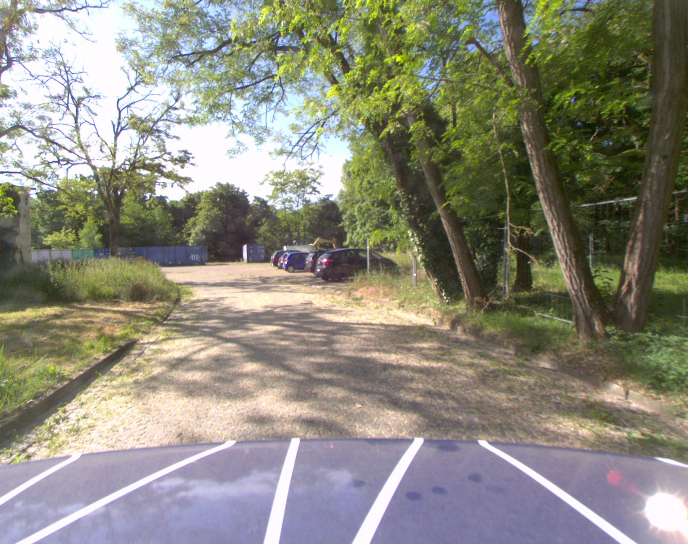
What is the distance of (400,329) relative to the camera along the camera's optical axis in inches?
306

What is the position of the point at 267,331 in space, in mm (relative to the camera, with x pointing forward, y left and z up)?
(7794, 1688, -1278)

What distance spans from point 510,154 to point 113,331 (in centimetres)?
848

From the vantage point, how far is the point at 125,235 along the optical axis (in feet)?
209

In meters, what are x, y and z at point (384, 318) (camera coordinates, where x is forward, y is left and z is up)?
(9.29, -0.94, -1.12)

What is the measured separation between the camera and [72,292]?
11.1 m

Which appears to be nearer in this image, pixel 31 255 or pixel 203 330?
pixel 203 330

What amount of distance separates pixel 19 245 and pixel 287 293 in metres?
16.4

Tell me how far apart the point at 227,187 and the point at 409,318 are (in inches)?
2329

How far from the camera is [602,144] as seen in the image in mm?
8018

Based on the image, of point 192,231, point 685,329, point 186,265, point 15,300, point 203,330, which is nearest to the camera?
point 685,329

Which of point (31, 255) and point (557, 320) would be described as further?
point (31, 255)

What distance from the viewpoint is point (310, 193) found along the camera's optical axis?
6448 cm

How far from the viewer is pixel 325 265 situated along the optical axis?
18280mm

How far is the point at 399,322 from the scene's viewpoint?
885 centimetres

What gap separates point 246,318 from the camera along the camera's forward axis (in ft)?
30.4

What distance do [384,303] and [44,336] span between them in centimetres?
814

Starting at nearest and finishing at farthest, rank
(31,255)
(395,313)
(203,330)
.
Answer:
(203,330) → (395,313) → (31,255)

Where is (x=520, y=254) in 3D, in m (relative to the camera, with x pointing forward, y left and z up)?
(9.98, -4.39, 0.46)

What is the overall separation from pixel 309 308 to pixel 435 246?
4.15 metres

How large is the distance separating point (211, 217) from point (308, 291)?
49411 mm

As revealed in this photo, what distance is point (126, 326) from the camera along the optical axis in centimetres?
816
